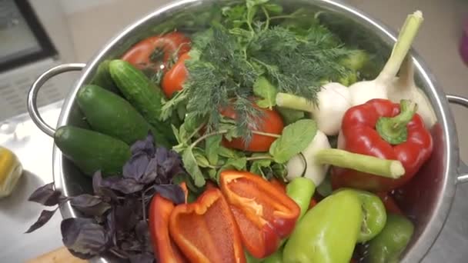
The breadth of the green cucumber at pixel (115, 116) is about 37 millimetres.
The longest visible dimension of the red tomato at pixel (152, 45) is 74 millimetres.
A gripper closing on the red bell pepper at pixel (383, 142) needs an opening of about 88 millimetres.
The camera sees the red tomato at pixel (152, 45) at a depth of 799 millimetres.
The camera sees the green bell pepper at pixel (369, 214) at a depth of 728 millimetres.
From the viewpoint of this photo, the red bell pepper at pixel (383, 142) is 715 millimetres away.
